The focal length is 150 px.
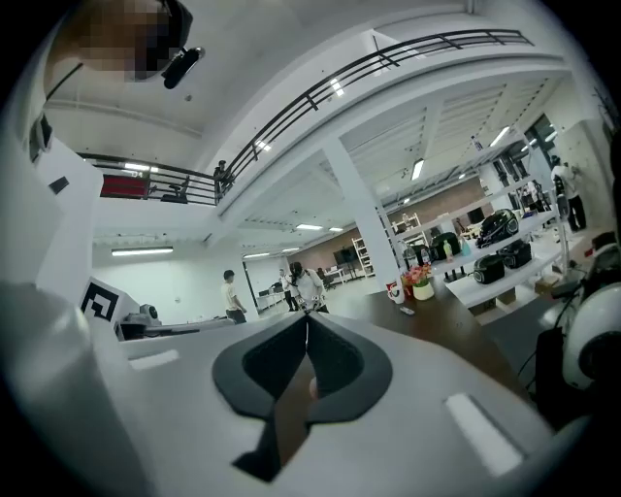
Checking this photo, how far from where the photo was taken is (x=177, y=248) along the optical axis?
2.507 metres

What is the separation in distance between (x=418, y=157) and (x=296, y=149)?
2534mm

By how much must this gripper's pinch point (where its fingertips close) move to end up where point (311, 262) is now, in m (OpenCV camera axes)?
(0.084, 0.700, 5.715)

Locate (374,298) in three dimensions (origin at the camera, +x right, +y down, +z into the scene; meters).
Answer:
(0.478, 0.409, 1.005)

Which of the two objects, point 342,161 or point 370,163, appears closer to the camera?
point 342,161

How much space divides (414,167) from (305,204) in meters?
2.291

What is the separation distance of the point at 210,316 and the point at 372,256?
3.356 meters

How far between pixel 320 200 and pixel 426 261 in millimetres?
2530

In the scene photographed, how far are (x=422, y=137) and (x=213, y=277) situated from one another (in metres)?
4.988

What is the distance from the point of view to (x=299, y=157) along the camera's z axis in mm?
1502

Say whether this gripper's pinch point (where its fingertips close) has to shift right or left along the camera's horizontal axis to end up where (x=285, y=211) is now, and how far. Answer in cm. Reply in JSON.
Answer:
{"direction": "left", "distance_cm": 53.3}

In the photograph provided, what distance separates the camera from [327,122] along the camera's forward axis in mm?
1294

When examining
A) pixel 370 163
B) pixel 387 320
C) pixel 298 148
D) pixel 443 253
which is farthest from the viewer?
pixel 370 163

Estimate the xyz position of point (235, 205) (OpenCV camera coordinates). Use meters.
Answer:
(-1.190, -0.614, 2.146)

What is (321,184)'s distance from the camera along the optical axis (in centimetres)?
256.1

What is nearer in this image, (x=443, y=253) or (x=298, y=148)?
(x=443, y=253)

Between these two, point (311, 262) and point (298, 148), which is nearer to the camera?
point (298, 148)

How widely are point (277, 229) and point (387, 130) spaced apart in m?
3.052

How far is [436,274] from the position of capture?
1.002m

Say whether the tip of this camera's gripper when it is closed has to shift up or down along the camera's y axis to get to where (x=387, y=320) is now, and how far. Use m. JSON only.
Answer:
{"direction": "down", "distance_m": 0.338}

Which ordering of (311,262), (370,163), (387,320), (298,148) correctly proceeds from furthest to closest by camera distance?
(311,262) → (370,163) → (298,148) → (387,320)

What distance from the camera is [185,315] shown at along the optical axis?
2216mm

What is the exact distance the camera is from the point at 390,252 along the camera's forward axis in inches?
45.22

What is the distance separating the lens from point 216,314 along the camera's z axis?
2.762m

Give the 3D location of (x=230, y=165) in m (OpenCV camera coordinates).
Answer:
(-1.551, -1.528, 2.452)

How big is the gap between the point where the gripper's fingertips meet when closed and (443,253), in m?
1.667

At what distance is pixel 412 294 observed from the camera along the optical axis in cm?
76.4
